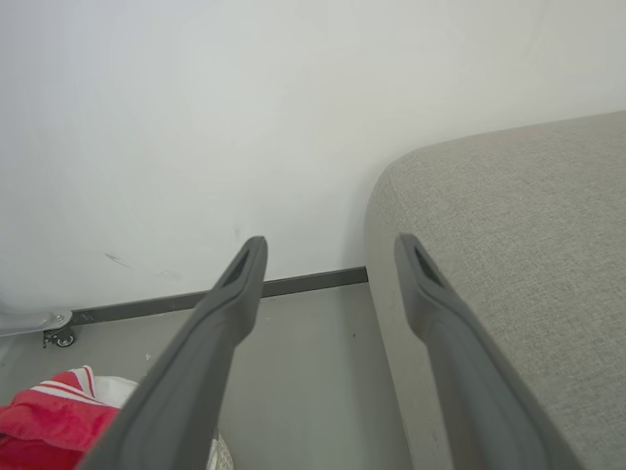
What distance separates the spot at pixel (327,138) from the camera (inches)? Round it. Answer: Estimated at 20 inches.
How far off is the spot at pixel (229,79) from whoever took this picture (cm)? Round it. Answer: Around 44 centimeters.
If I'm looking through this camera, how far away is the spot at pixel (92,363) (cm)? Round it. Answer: That's 66 centimeters.
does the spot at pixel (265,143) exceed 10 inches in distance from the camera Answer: Yes
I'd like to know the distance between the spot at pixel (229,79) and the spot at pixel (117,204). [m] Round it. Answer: Estimated: 0.30 meters.
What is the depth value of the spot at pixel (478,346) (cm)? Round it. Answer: About 6 centimeters from the camera.
